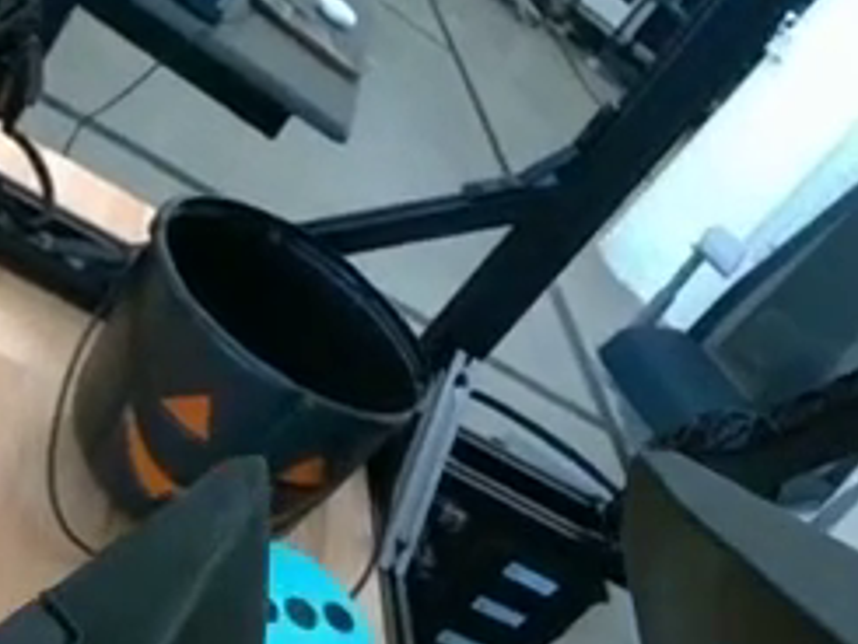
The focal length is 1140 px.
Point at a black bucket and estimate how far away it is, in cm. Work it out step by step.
Position in the image: (313, 400)
Edges: (105, 312), (368, 452)
Apparent size = √((368 − 105)² + (452 − 312)²) = 298 px
Real size ≈ 15.0 cm
Depth = focal length × real size / apparent size = 1140 × 15.0 / 298 = 57.4 cm
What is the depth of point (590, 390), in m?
3.683
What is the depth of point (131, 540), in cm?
8.6
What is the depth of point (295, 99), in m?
1.136
